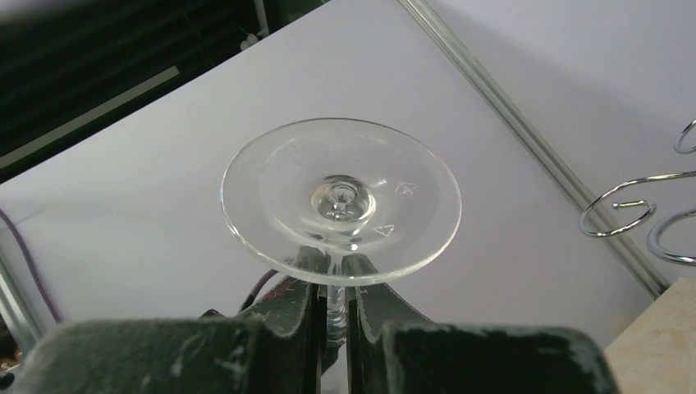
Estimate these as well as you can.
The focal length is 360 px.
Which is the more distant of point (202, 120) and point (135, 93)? point (135, 93)
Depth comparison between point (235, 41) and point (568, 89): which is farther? point (235, 41)
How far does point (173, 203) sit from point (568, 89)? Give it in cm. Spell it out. seventy-nine centimetres
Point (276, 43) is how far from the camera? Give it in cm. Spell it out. eighty-one centimetres
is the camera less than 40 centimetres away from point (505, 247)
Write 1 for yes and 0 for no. 0
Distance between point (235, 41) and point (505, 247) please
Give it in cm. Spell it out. two hundred twenty-three centimetres
